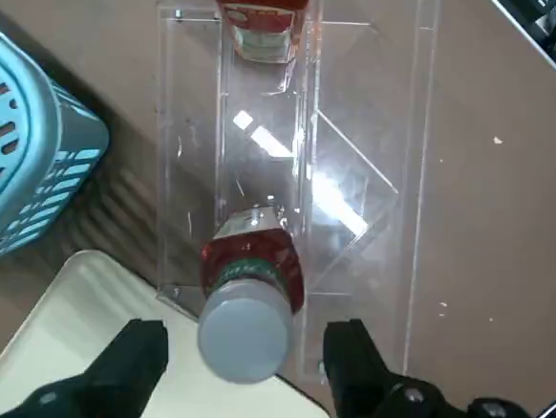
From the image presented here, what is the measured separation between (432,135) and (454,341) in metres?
0.247

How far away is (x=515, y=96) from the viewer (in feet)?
1.353

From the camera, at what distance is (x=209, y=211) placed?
1.377 ft

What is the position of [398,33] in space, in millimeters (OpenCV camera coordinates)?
(131, -190, 403)

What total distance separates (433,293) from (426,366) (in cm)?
9.3

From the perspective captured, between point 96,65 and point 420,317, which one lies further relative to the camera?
point 420,317

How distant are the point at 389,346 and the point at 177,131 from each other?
0.354 metres

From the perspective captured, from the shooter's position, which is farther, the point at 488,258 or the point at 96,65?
the point at 488,258

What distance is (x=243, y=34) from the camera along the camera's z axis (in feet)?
0.854

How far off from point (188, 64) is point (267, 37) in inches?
6.83

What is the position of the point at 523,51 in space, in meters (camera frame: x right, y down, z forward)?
(0.268, -0.172, 0.407)

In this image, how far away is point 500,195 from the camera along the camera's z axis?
1.393 ft

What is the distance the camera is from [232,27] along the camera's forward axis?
0.256 metres

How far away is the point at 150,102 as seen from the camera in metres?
0.406

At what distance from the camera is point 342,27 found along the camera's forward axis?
0.401m

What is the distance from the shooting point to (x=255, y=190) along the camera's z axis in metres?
0.418

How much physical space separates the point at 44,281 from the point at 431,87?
497mm

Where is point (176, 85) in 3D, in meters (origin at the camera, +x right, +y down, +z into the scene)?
(-0.112, -0.135, 0.404)

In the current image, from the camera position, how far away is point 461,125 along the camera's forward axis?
41.5 centimetres

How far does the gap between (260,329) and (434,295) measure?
13.79 inches

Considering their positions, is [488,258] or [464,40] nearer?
[464,40]
